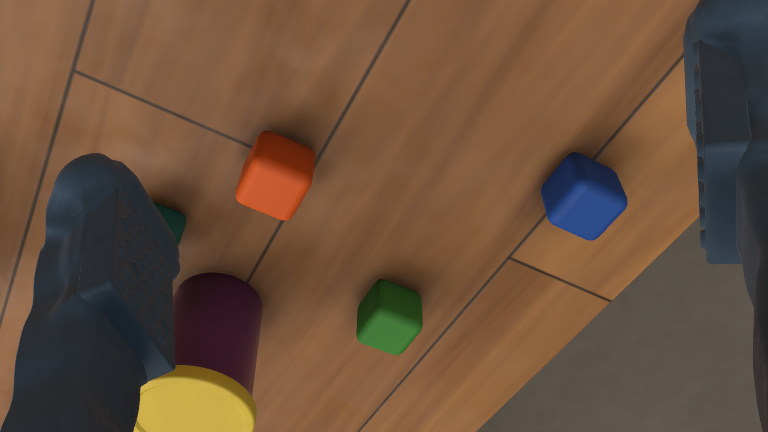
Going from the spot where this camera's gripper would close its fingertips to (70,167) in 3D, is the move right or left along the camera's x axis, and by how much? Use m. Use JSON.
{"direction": "left", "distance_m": 0.060}

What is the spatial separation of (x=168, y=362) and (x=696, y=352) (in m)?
1.77

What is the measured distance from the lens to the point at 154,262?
0.435 feet

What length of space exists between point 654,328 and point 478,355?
4.103 ft

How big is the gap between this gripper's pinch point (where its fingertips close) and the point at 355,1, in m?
0.24

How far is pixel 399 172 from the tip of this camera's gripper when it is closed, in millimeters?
285

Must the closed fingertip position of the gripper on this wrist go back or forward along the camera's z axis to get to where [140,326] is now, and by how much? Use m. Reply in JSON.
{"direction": "back", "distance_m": 0.022}

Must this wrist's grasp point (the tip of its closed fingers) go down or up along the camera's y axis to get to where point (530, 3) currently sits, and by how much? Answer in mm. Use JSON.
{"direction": "up", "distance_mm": 91}

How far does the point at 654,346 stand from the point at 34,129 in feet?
5.10

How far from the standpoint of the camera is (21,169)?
1.378 feet

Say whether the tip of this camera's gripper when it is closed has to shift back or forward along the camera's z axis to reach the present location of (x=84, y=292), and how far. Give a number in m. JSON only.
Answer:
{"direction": "back", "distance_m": 0.028}

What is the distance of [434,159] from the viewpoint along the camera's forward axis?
1.356 feet

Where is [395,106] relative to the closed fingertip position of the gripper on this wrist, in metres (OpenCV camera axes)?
(0.003, -0.045, 0.257)

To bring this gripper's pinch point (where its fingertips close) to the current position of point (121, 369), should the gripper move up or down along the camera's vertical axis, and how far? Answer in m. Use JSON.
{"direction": "down", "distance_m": 0.038}

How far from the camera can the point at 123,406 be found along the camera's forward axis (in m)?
0.11

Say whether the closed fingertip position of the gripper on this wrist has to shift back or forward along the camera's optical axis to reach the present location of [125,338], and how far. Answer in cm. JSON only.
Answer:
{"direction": "back", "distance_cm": 2.2}

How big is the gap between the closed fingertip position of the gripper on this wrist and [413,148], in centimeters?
27.5

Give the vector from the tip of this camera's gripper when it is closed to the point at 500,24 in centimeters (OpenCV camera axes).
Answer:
(5.6, -8.3, 22.7)

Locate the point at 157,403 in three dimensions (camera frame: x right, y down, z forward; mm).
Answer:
(-130, 107, 407)

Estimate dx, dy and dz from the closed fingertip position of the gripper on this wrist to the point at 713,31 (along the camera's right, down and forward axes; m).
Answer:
(0.047, -0.013, -0.027)
